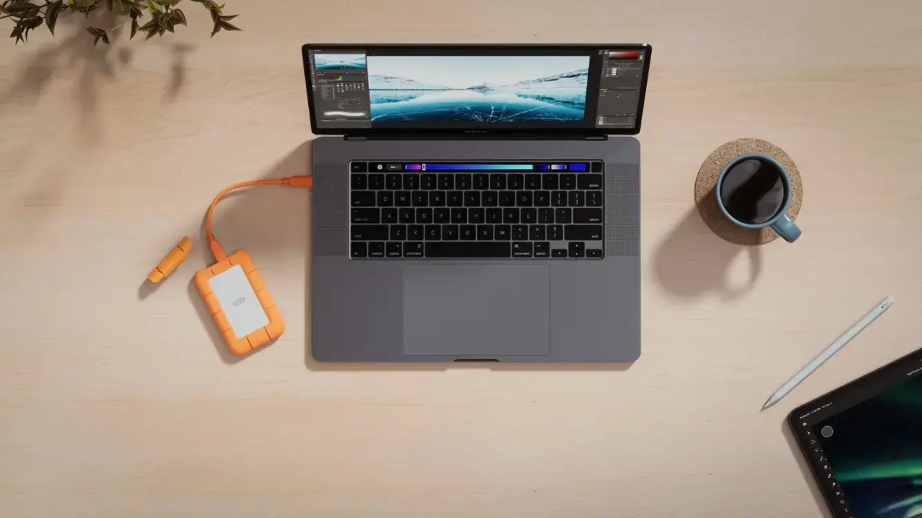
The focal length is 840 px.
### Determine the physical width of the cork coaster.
around 118 millimeters

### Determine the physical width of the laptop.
around 355 millimeters

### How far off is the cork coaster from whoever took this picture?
around 941 millimeters

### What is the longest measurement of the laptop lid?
around 353 millimeters

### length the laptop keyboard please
around 279 millimeters

